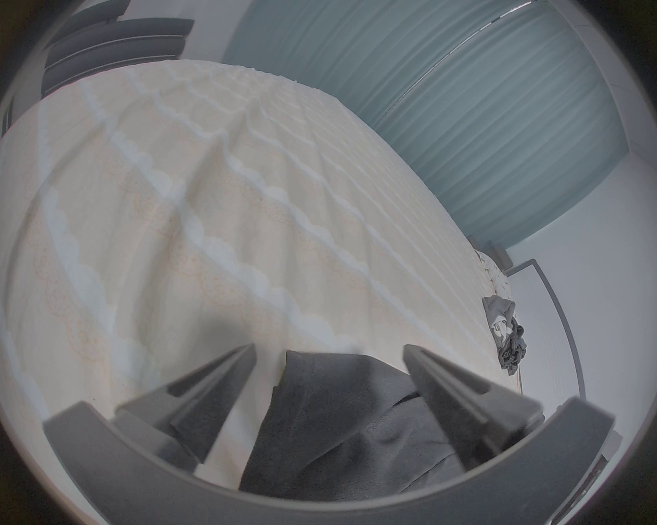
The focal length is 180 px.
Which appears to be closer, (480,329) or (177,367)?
(177,367)

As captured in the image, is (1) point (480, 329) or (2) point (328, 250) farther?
(1) point (480, 329)

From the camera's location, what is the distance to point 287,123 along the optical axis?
0.252 metres

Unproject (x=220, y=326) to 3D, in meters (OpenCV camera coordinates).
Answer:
(-0.057, 0.034, 0.083)

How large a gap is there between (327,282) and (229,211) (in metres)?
0.093

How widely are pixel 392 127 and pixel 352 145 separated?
1.088 meters

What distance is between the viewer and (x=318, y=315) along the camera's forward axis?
0.123 m

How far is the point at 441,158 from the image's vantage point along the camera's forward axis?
1.118 meters

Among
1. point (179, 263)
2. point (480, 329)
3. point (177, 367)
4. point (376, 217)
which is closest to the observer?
point (177, 367)

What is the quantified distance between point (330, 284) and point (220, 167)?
13.8cm

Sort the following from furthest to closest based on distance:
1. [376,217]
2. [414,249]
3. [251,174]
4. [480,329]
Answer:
[480,329] > [414,249] > [376,217] > [251,174]

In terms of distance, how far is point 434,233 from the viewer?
1.500 ft

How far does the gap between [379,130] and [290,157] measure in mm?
1366

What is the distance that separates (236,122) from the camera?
0.168 metres

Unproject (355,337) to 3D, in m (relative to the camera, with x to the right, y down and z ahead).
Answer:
(0.022, 0.059, 0.131)

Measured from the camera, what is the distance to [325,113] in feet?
1.480

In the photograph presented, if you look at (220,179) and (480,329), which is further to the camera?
(480,329)

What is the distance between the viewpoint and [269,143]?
187 mm

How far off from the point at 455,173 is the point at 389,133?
0.621 meters

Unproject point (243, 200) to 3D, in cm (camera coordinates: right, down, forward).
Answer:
(-6.7, -4.9, 12.9)

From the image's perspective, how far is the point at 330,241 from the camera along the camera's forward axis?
0.167 m

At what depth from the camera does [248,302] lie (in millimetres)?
98

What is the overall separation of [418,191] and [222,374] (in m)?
0.805
